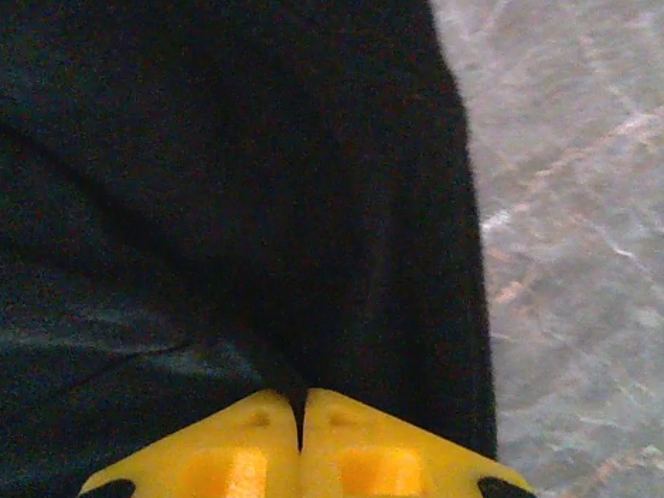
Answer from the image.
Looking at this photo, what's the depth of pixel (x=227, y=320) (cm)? I'd say 9.8 cm.
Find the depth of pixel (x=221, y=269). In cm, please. 9.6 cm from the camera.
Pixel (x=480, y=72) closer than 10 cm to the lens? yes
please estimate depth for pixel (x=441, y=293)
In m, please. 0.098 m from the camera.
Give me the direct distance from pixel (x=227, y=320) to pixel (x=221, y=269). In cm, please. I get 0.9 cm.
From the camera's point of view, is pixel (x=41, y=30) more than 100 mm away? no
